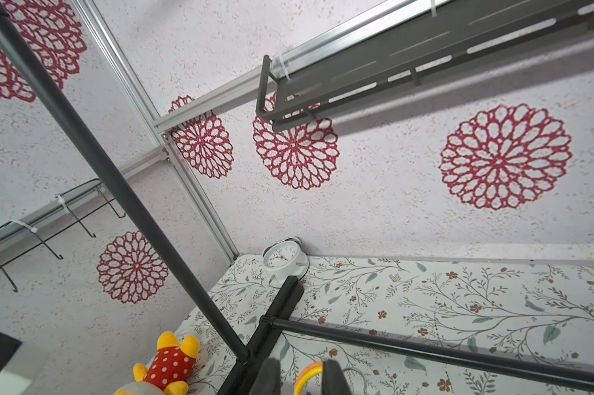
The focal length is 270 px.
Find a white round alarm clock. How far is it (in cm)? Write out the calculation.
Pixel: (285, 260)
Endpoints: (264, 270), (304, 253)
Span in the image = √((304 - 264)² + (270 - 253)²) = 43 px
True span ≈ 10.4 cm
Depth = focal length × true span / span in the image = 270 × 10.4 / 43 = 65.3 cm
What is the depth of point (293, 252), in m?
0.688
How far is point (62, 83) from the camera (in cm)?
58.5
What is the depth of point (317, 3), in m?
0.422
